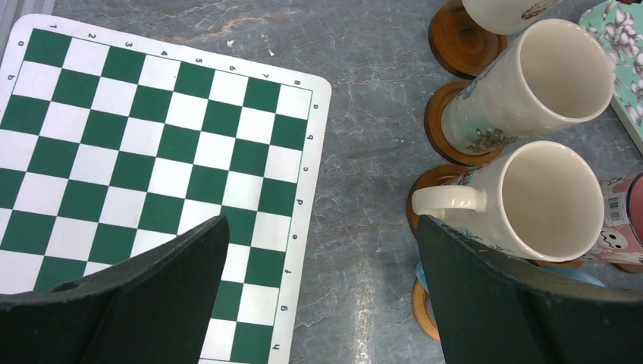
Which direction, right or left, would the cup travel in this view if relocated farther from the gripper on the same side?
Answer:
right
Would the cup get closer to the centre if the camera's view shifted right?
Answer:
yes
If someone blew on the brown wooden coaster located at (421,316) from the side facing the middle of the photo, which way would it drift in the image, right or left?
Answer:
right
